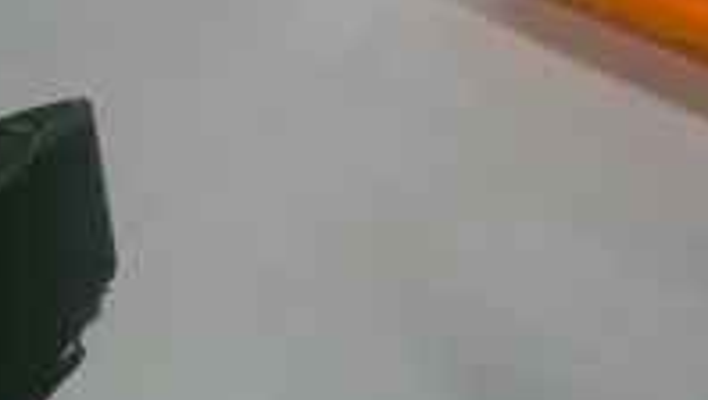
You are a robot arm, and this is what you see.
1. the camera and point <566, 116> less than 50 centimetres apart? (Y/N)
Y
